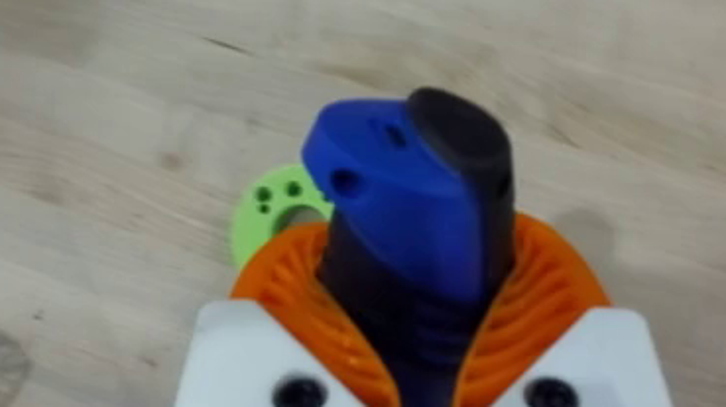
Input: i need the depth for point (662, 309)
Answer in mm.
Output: 409 mm.
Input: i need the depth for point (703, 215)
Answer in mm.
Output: 412 mm.
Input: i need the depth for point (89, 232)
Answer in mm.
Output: 490 mm.
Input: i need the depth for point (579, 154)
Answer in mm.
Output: 431 mm.
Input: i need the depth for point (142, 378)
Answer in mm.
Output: 468 mm.
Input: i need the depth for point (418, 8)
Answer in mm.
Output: 466 mm.
